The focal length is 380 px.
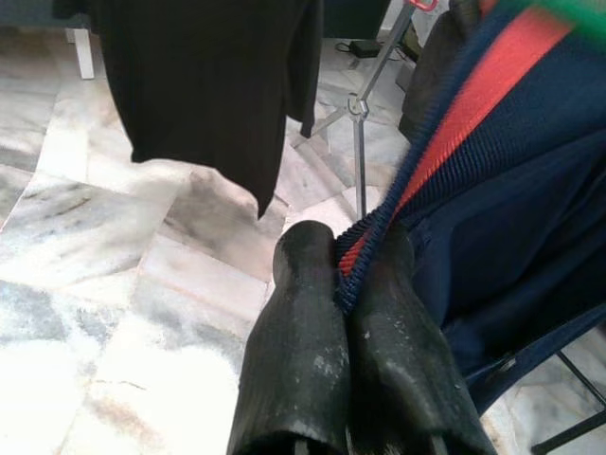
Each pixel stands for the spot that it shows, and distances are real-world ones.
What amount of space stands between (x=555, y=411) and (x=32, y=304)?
47.30 inches

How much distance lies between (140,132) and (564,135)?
869 mm

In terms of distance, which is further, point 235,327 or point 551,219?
point 235,327

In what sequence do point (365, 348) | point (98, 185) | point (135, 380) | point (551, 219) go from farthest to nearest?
1. point (98, 185)
2. point (135, 380)
3. point (551, 219)
4. point (365, 348)

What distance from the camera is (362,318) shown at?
63mm

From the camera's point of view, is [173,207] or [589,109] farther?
[173,207]

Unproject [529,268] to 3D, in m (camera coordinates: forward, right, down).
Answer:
(0.155, 0.093, 0.015)

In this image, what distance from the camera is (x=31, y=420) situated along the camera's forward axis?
0.634m

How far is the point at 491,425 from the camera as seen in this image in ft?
2.799

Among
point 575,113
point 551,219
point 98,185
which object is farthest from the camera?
point 98,185

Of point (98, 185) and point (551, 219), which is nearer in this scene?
point (551, 219)

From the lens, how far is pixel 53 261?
801 mm

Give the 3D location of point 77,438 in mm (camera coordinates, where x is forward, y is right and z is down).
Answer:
(641, -384, 349)

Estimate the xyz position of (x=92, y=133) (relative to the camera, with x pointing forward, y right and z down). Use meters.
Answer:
(1.073, -0.602, -0.282)

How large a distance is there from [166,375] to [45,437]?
0.665ft

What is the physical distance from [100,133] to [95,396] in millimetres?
737

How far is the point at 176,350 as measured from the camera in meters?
0.771

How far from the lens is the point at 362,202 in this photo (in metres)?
1.085

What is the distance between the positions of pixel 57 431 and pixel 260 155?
0.600m

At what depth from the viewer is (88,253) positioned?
83.5 centimetres

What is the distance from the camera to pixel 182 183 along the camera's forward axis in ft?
3.432

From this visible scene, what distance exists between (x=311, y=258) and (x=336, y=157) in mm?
1288

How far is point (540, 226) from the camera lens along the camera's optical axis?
0.445 feet
